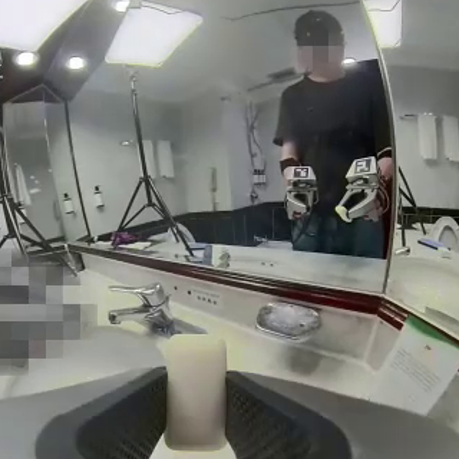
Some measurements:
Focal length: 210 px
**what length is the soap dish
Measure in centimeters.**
10.7 cm

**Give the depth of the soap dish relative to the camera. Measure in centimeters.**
35.1 cm

